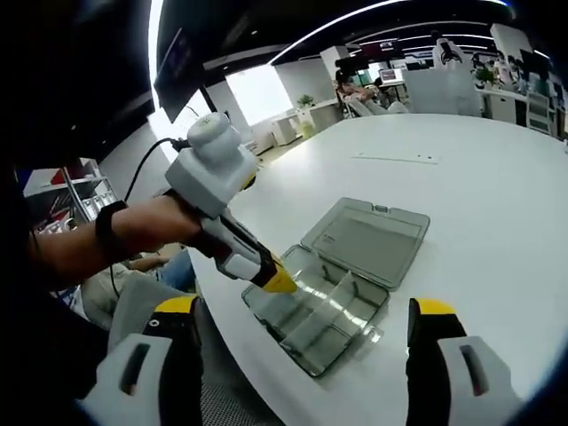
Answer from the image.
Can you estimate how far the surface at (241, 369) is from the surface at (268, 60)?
Straight line: 599.7 centimeters.
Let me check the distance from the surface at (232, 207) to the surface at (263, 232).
It comes to 27.6 centimeters.
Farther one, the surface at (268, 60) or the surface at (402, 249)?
The surface at (268, 60) is more distant.
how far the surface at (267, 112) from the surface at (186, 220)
Roughly 517.3 centimeters.
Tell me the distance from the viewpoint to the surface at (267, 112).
443.7 centimeters.
